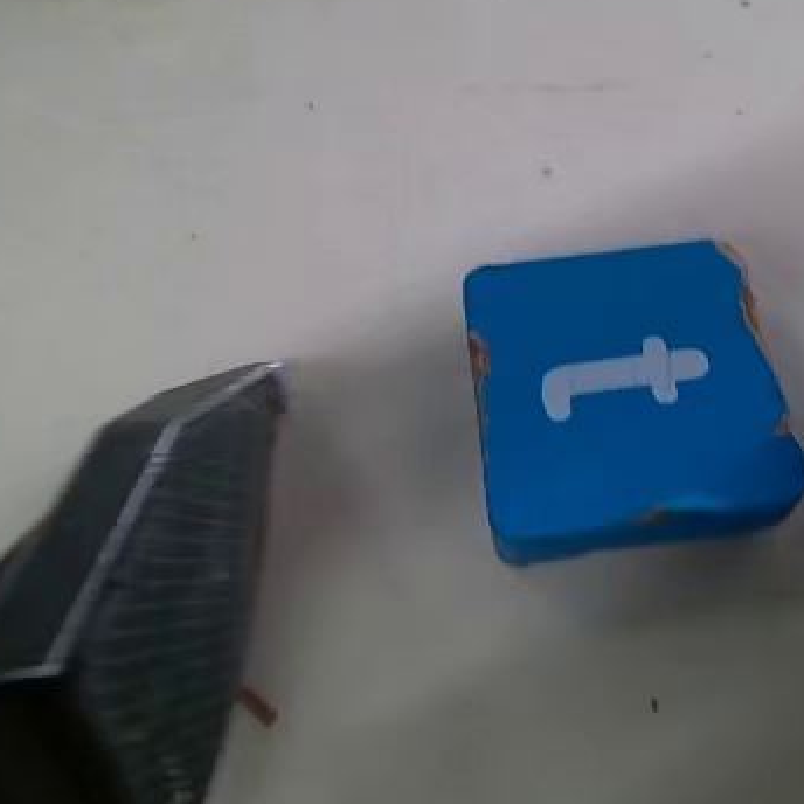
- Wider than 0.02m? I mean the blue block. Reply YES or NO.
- YES
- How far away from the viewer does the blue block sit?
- Estimated at 0.092m.
